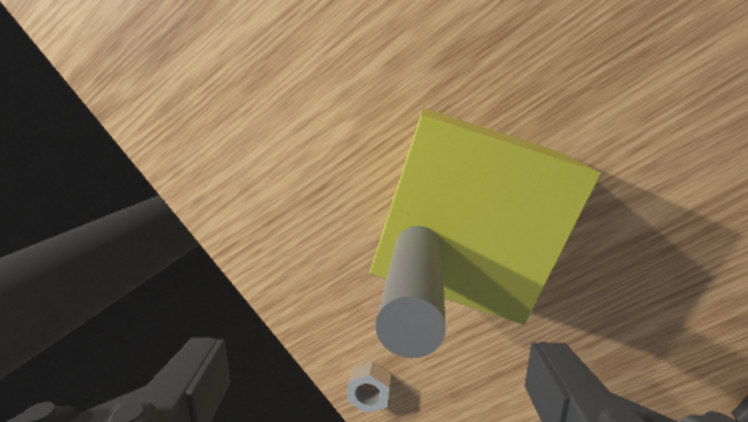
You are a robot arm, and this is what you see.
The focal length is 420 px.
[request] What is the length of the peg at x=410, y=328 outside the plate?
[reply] Approx. 0.065 meters.
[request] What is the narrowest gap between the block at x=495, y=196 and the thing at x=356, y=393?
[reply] Approx. 0.085 meters.
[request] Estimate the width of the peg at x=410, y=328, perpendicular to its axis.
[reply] Approx. 0.020 meters.
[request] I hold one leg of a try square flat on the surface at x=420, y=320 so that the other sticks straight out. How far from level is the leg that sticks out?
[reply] Approx. 90°.
